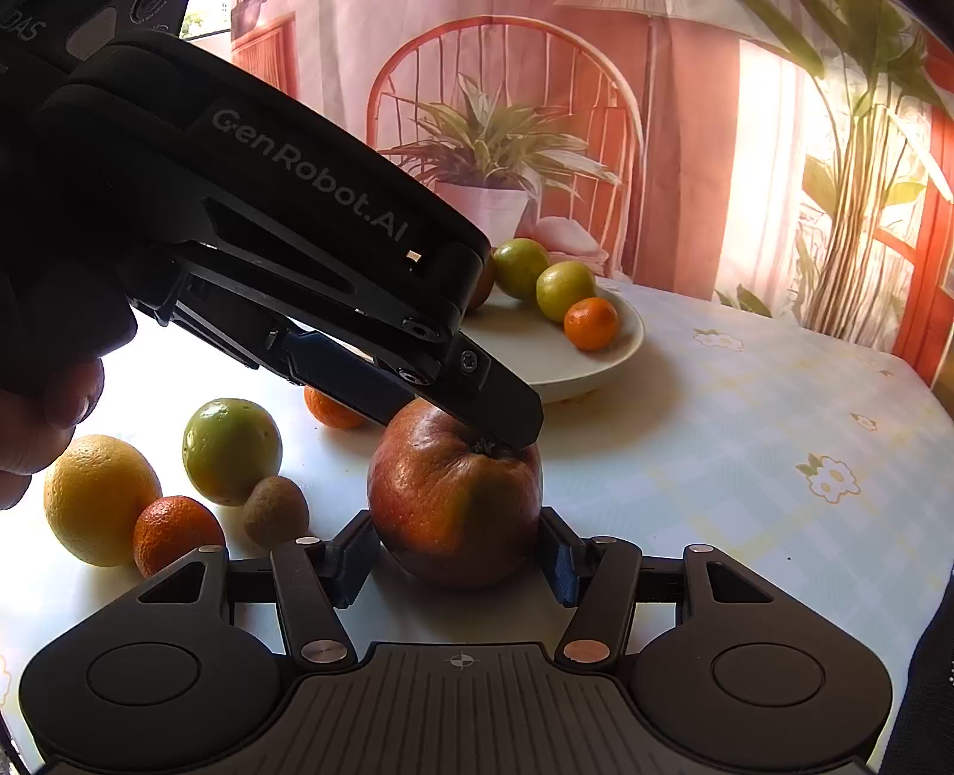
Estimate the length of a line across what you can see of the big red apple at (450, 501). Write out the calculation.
True span ≈ 5.0 cm
Edges: (369, 468), (535, 535)
Apparent span = sqrt((535 - 369)^2 + (535 - 468)^2) = 179 px
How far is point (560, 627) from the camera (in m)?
0.133
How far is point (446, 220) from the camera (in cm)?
6.5
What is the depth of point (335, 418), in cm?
21.1
